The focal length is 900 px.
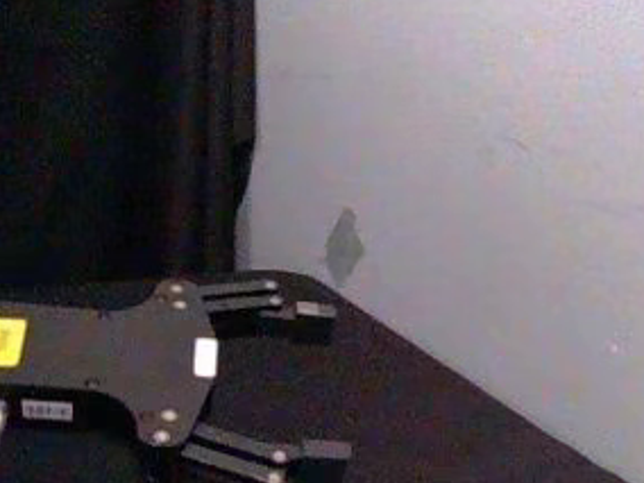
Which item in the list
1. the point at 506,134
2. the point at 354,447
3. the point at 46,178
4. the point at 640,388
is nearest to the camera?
the point at 640,388

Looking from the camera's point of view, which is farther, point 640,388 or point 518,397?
point 518,397

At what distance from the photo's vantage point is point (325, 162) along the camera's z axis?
844mm

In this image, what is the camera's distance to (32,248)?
3.064 feet

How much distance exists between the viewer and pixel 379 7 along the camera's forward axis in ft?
2.42

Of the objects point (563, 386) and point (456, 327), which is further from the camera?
point (456, 327)

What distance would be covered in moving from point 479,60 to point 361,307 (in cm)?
26.6

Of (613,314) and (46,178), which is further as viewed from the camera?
(46,178)

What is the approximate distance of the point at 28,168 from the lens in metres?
0.91

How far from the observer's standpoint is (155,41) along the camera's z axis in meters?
0.94

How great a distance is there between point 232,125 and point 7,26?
23.3 centimetres

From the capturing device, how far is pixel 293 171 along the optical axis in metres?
0.90

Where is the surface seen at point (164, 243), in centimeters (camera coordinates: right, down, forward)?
(-16.8, 0.3, 98.0)

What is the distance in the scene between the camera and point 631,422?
52.7cm

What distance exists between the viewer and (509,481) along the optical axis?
0.52 metres

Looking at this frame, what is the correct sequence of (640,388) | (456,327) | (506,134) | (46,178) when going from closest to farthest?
(640,388), (506,134), (456,327), (46,178)

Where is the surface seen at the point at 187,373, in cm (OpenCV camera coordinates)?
(-5.0, 5.0, 33.9)

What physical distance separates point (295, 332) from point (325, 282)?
1.564ft

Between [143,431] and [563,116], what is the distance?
0.36m

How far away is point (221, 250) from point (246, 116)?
0.495ft

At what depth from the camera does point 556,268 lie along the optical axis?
0.58 metres

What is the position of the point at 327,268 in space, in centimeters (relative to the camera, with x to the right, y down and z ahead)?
(0.7, 2.7, 85.8)

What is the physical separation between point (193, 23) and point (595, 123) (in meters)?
0.50
